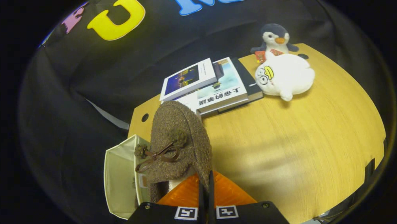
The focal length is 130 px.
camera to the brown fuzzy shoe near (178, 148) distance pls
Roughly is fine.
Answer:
14 cm
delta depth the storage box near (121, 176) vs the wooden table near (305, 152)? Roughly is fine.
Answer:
12 cm
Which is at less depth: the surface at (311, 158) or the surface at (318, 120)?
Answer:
the surface at (311, 158)
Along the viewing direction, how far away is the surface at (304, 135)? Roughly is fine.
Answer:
25 cm
